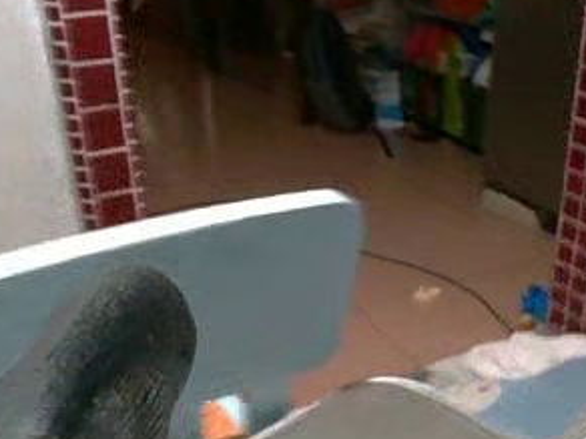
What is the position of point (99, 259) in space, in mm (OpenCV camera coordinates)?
(-148, 33, 638)

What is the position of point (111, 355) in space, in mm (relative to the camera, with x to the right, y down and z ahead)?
(-18, 14, 81)

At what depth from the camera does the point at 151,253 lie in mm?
654

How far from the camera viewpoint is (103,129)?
3.504ft

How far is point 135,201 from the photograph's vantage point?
44.02 inches

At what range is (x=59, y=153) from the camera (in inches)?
38.77

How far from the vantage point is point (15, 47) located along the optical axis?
92.9 centimetres

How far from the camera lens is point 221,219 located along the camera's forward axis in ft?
2.30

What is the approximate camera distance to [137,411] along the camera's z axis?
83mm

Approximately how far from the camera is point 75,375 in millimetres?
75

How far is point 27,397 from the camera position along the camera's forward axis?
71mm

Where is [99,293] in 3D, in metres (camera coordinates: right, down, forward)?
(-0.021, 0.008, 0.090)
